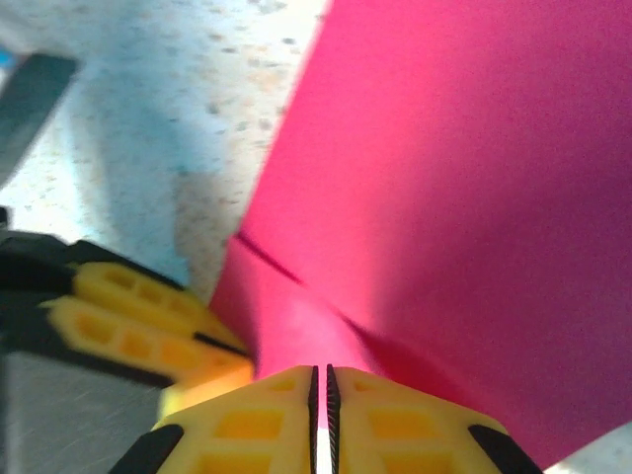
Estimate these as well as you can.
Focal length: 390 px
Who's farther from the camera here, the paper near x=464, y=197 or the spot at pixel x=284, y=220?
spot at pixel x=284, y=220
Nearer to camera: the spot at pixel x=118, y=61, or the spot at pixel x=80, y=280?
spot at pixel x=80, y=280
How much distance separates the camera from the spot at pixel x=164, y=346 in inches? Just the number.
4.3
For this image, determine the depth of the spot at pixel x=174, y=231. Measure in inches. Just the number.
5.7
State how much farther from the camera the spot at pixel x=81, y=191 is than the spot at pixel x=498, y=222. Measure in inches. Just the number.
4.0
